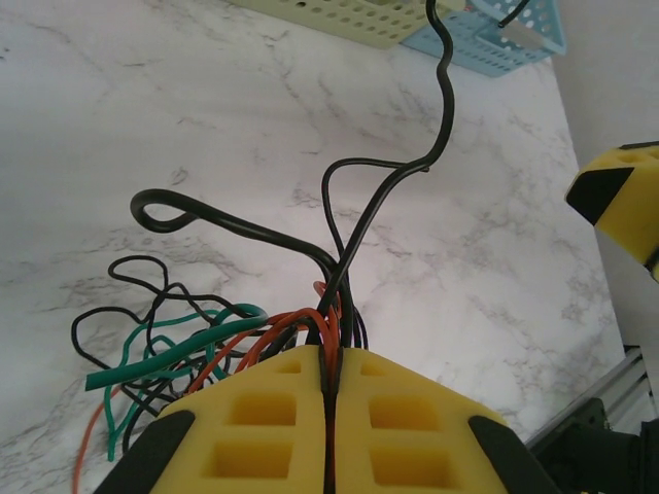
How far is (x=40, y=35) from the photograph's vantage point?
0.209 metres

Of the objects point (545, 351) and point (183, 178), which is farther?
point (545, 351)

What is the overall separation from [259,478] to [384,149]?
1.075 feet

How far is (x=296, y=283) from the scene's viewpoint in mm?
276

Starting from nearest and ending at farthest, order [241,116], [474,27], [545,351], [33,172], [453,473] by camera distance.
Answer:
[453,473]
[33,172]
[241,116]
[474,27]
[545,351]

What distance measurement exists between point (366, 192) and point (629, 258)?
56.4cm

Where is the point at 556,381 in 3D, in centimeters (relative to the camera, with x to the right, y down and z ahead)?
(26.9, 15.9, 46.8)

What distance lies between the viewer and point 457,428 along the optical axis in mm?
60

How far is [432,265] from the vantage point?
369 millimetres

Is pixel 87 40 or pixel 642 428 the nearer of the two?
pixel 87 40

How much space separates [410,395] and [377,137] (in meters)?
0.312

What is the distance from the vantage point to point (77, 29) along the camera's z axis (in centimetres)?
22.1

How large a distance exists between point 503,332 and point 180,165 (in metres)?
0.353

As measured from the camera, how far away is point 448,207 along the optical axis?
1.315 feet

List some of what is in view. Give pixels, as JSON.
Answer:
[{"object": "cables", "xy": [174, 352]}]

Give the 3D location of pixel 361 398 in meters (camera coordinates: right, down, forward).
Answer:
(0.006, 0.026, 0.069)

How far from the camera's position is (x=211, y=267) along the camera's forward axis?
0.242 m

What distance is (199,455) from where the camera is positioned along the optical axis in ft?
0.179
